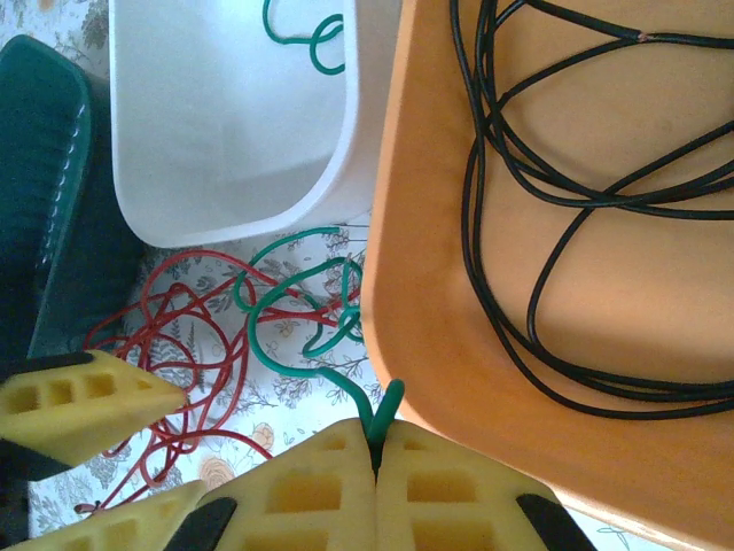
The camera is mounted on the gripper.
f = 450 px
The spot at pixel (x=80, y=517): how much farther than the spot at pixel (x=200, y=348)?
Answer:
8.1 cm
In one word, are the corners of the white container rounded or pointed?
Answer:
Rounded
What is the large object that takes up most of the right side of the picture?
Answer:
An orange tray
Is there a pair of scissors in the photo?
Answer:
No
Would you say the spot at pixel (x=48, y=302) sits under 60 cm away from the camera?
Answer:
yes
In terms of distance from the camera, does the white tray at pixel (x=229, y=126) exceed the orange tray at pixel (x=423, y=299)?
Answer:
yes
